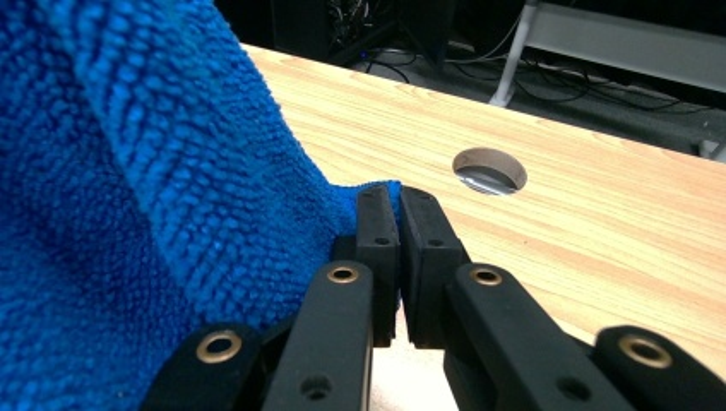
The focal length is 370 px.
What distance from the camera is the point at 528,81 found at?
5.379ft

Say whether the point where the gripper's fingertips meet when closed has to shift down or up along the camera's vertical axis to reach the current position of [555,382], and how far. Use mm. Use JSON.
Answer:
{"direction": "down", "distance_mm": 17}

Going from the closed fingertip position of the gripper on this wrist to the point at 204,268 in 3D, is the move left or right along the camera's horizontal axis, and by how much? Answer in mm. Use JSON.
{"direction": "left", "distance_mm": 40}

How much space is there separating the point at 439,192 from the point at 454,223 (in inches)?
1.06

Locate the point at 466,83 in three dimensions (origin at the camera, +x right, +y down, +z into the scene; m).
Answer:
(0.457, -0.536, 1.628)

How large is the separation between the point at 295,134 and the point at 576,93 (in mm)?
1671

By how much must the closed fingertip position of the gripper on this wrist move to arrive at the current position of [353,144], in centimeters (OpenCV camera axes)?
(-1.5, -5.1, 16.3)

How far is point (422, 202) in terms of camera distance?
3.96 inches

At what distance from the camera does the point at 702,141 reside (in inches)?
52.56

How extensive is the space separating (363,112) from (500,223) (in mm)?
145

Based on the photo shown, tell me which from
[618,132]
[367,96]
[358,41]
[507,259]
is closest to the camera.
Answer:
[507,259]

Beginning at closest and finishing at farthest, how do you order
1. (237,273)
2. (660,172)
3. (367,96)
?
(237,273) < (660,172) < (367,96)

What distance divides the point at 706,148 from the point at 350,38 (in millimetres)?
1396

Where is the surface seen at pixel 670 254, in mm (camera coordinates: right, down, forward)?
(174, 28, 209)

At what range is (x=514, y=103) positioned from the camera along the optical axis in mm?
1515

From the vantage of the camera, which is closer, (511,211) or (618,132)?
(511,211)

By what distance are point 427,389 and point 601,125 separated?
1.595 m

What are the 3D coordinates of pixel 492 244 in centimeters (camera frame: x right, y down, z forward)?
(7.4, 2.2, 21.3)

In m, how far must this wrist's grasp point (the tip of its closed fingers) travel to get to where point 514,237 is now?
0.132

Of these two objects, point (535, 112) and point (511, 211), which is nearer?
point (511, 211)

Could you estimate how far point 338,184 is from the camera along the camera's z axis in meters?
0.245

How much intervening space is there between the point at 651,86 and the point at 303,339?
6.540 feet

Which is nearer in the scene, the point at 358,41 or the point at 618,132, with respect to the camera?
the point at 618,132

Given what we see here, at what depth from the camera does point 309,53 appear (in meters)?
1.487

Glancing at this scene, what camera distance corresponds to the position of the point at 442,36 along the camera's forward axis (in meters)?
1.343

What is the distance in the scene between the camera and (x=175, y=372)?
5.1cm

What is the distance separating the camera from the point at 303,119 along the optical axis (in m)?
0.297
